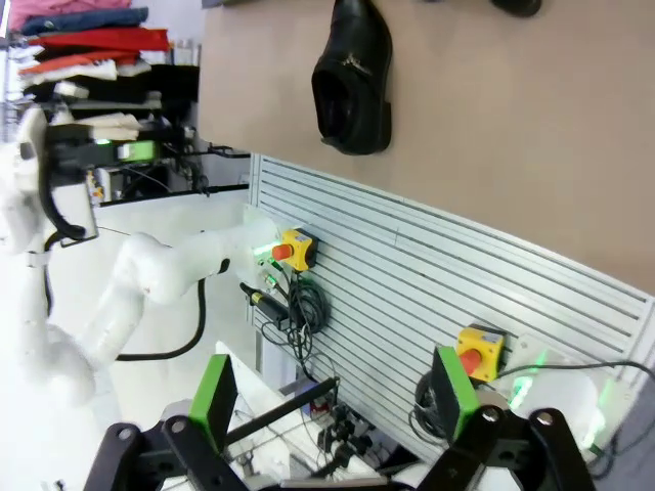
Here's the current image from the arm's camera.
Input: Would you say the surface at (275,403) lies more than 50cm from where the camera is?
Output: Yes
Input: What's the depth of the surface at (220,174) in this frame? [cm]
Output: ~264.7cm
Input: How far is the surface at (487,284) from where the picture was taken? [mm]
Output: ~601mm
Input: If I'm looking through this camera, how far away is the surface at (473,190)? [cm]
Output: ~45.0cm
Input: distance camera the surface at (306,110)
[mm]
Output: ~638mm
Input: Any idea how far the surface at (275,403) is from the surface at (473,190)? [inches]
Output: ~33.2in
